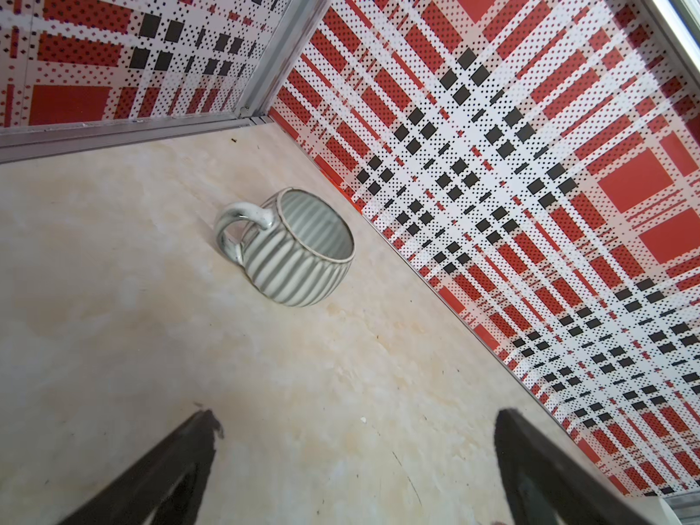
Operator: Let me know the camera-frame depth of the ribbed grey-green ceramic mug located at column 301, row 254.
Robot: approximately 9.3 in
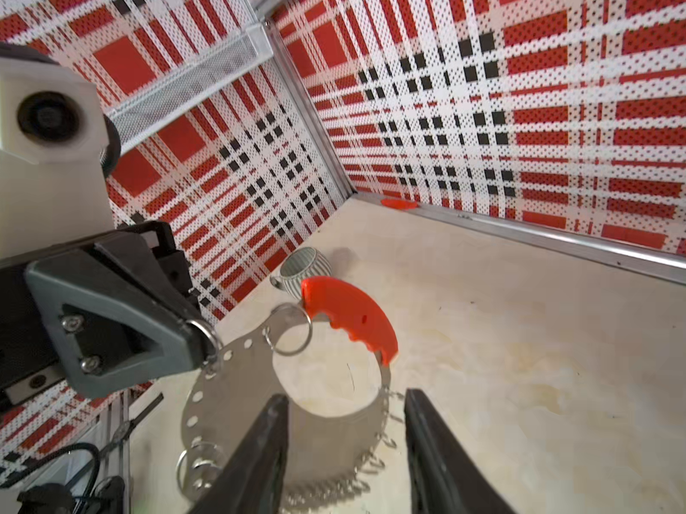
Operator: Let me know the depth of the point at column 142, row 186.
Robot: approximately 23.5 in
